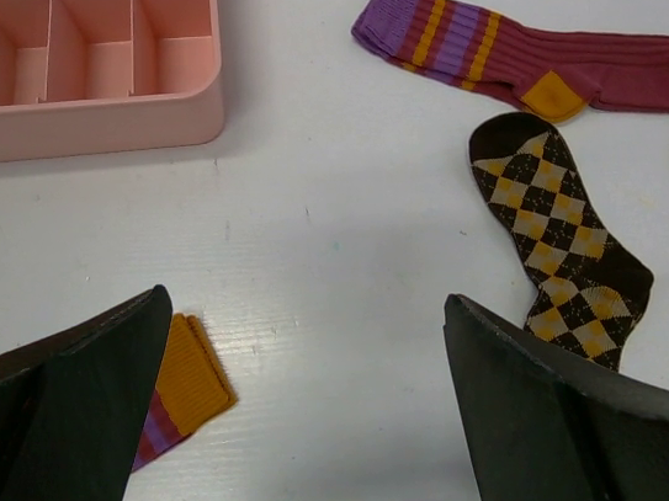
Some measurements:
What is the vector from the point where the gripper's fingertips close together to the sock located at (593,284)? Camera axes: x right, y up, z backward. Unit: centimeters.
(21.2, -1.3, -21.9)
